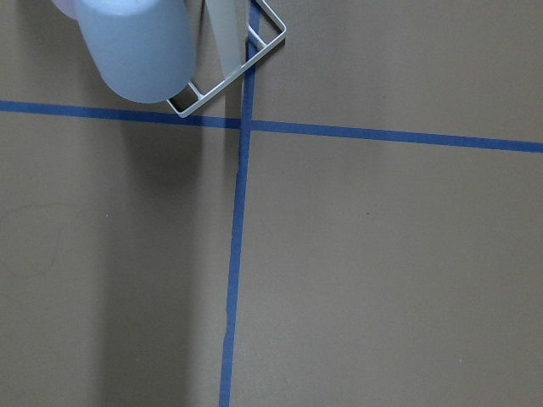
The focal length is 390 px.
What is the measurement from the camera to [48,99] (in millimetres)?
378

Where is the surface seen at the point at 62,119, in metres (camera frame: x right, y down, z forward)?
(-0.202, -0.079, 0.378)

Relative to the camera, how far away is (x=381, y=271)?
0.388m

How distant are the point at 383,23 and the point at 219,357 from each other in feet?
1.210

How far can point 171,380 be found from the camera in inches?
14.87

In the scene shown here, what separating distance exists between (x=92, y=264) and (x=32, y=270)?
5.7cm

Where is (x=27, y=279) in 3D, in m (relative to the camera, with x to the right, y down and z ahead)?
(-0.234, 0.074, 0.374)

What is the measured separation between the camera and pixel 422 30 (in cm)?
39.4

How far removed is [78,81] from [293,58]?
21.1cm

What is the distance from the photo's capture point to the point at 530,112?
1.303ft

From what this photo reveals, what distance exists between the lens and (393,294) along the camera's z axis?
0.388 meters

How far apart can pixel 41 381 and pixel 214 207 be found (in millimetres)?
234

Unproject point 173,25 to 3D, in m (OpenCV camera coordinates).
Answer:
(-0.063, -0.114, 0.252)

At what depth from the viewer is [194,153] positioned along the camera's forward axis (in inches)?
15.06

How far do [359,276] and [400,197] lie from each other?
0.292ft

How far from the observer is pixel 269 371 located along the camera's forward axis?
0.382 metres

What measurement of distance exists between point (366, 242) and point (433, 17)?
0.237 metres

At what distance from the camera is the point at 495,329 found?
39.2cm
